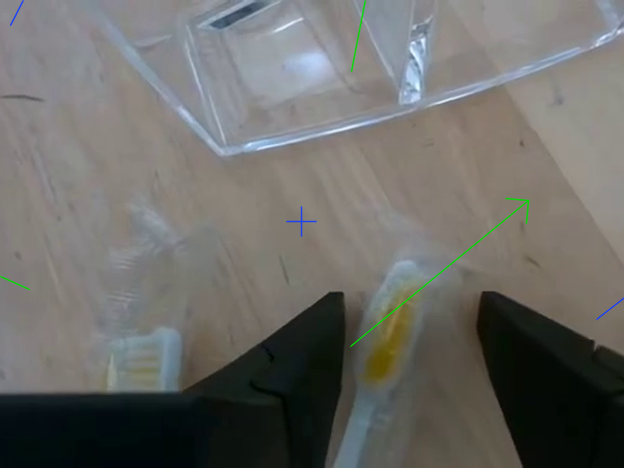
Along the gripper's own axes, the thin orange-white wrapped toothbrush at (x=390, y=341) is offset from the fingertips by 0.6 centimeters left, 0.7 centimeters down and 0.5 centimeters back.
